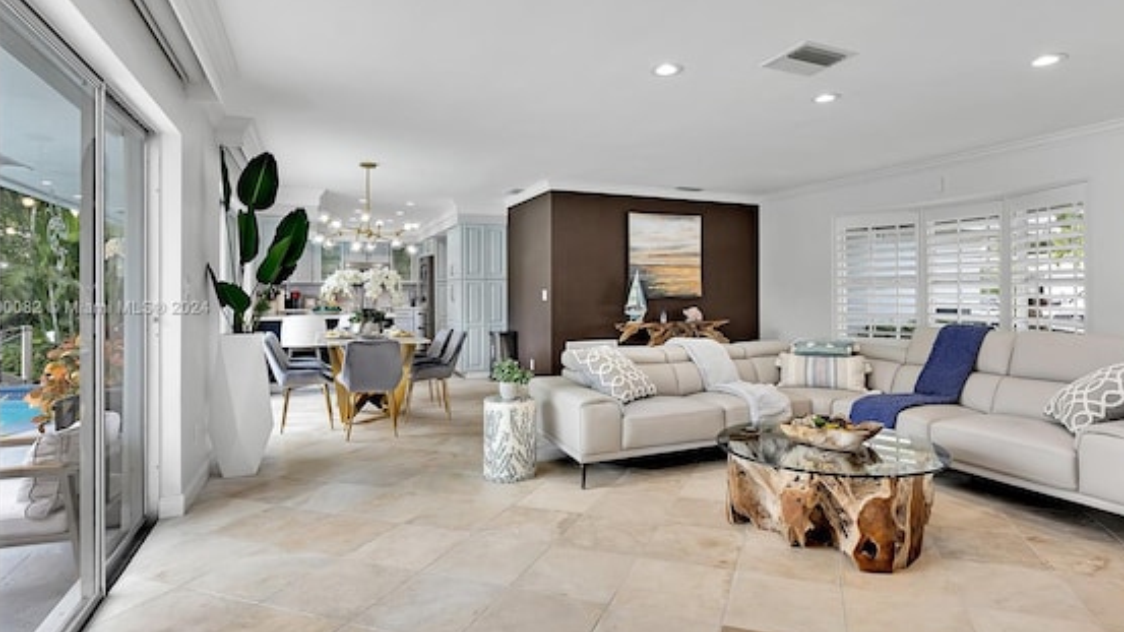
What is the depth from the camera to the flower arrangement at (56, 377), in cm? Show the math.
Opposite edges: (79, 336), (37, 426)
Actual span across the line of sight ≈ 34.1 cm
Span in the image = sqrt((79 - 37)^2 + (426 - 336)^2) = 99 px
Focal length ≈ 630 px
Depth = focal length * actual span / span in the image = 630 * 34.1 / 99 = 217.0 cm
